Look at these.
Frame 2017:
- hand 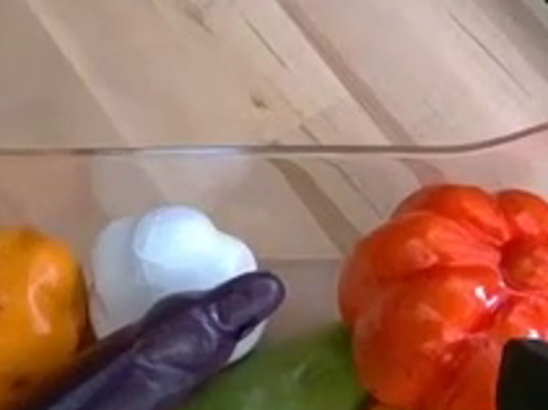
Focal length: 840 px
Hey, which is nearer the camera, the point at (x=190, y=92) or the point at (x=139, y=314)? the point at (x=139, y=314)
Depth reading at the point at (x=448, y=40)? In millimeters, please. 371 millimetres
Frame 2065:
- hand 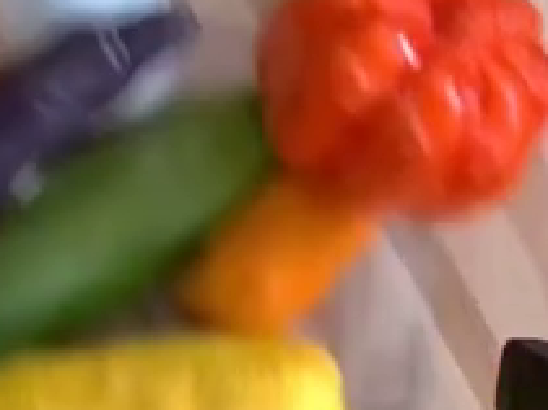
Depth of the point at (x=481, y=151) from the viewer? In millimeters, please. 226 millimetres
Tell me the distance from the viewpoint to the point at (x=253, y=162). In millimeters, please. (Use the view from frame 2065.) 265 millimetres
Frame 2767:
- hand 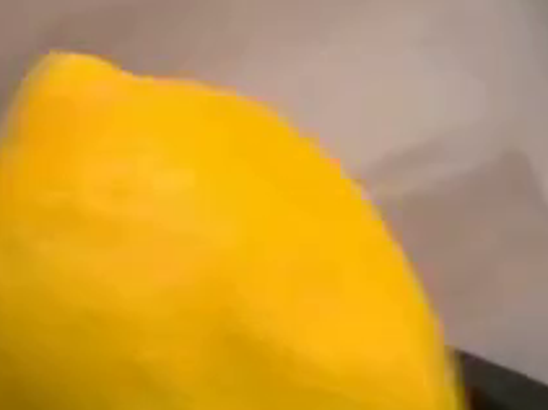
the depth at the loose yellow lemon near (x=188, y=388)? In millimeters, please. 76 millimetres
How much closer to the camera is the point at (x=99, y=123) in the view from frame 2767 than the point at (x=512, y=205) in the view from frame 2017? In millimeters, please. 178 millimetres
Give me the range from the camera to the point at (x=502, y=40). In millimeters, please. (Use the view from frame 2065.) 229 millimetres
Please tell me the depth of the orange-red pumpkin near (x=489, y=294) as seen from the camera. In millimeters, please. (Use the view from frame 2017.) 239 millimetres
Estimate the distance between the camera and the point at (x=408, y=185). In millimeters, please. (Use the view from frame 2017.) 346 millimetres
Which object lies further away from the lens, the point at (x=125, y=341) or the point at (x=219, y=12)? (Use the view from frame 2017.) the point at (x=219, y=12)
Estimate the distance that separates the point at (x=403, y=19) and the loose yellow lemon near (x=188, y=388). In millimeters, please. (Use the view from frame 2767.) 67 millimetres
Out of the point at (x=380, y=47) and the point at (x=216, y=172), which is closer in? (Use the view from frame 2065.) the point at (x=380, y=47)
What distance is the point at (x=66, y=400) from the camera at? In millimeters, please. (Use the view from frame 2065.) 229 millimetres
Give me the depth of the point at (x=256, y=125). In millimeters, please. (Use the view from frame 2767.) 88 millimetres
